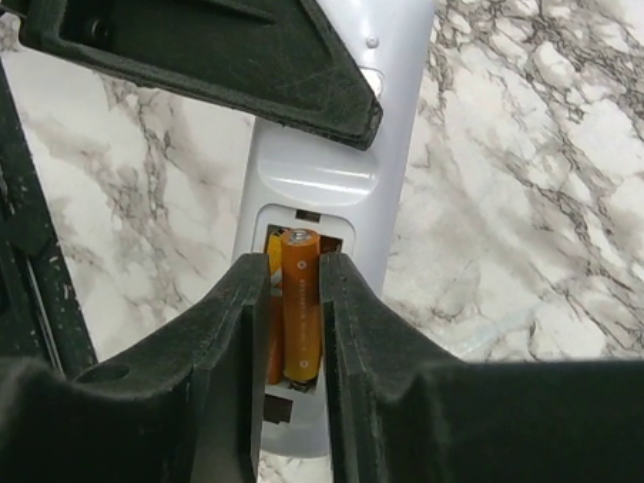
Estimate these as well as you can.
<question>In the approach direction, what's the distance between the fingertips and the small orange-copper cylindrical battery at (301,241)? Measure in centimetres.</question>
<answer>0.5 cm from the fingertips.</answer>
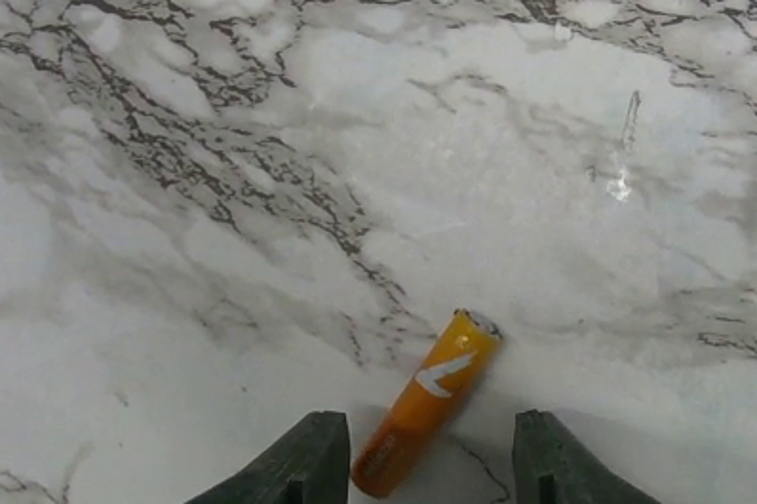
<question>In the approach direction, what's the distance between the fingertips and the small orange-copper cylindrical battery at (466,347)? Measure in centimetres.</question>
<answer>1.1 cm from the fingertips.</answer>
